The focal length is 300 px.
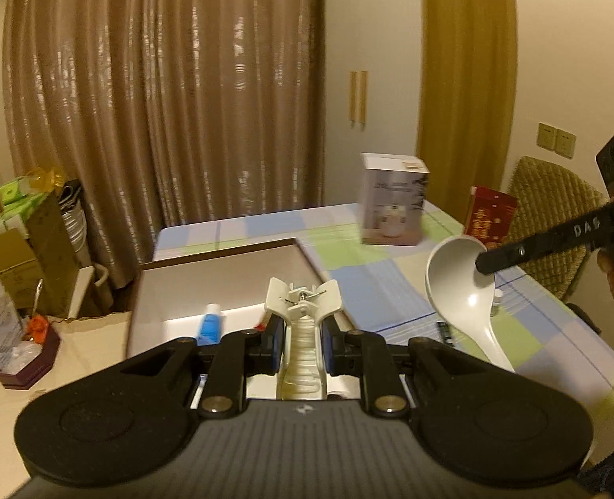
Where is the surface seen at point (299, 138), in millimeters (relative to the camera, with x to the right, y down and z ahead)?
(-38, -586, 1497)

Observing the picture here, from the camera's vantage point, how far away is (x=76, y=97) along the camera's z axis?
3.048ft

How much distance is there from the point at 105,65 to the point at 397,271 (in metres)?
1.446

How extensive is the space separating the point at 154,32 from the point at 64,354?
132.0cm

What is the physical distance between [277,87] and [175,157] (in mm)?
611

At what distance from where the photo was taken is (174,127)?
1217mm

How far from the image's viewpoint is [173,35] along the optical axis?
995 millimetres

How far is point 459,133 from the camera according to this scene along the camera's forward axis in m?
0.841

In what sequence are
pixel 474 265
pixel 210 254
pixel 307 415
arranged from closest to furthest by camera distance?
pixel 307 415
pixel 474 265
pixel 210 254

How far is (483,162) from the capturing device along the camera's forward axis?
3.087 ft

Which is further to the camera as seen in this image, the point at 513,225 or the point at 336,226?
the point at 513,225

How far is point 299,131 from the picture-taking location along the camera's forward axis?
4.834ft

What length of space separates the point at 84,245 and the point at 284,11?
4.733 ft

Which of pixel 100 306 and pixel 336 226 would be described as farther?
pixel 100 306

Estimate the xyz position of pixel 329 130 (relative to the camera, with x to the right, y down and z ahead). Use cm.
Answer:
(11.4, -59.9, 141.0)

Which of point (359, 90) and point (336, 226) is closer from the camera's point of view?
point (336, 226)

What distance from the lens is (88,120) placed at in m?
1.027

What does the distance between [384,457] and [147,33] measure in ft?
4.967

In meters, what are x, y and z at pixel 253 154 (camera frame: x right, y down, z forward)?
(-0.276, -0.492, 1.470)

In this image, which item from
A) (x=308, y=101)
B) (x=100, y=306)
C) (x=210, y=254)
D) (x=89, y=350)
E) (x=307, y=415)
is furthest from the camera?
(x=308, y=101)

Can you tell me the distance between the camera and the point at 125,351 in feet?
0.840

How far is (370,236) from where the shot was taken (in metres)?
0.643

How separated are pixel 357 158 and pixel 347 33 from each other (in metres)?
0.565
